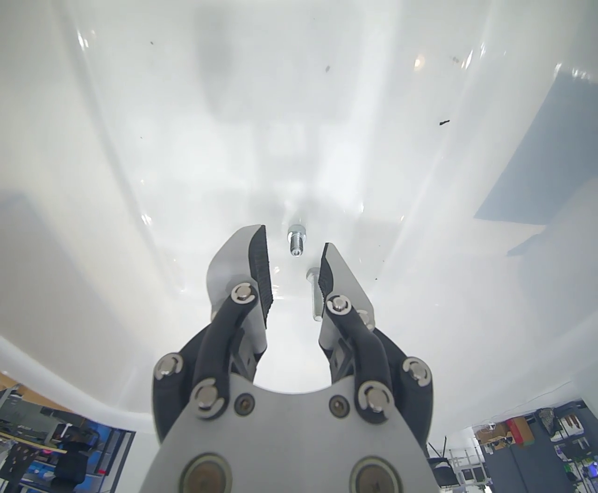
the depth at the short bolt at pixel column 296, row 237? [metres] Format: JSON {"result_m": 0.142}
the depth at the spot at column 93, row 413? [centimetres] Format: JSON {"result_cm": 11.4}
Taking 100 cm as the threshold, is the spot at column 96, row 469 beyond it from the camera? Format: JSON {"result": true}
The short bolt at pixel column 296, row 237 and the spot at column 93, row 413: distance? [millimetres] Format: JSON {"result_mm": 154}
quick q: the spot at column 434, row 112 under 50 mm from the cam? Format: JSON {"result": false}
